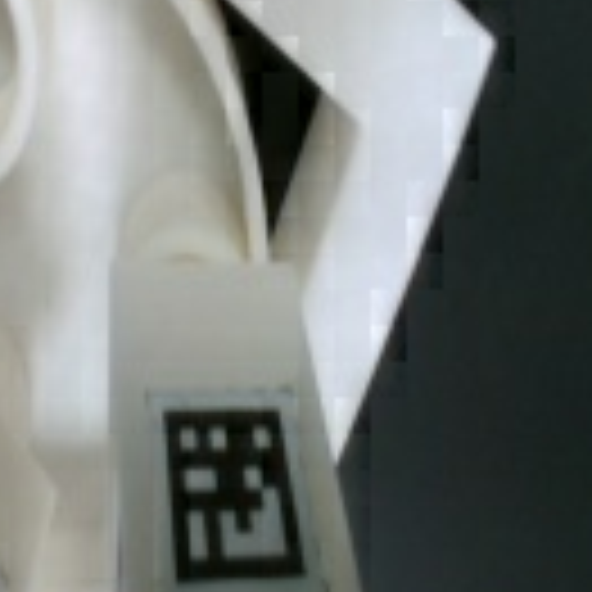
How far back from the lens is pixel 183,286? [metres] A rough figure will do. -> 0.13
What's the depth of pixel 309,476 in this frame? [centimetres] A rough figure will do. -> 12
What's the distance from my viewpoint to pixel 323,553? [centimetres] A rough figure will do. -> 11
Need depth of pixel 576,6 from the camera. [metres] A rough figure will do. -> 0.19
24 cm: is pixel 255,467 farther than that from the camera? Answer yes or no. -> no
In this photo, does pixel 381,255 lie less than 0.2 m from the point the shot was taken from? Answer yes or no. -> yes
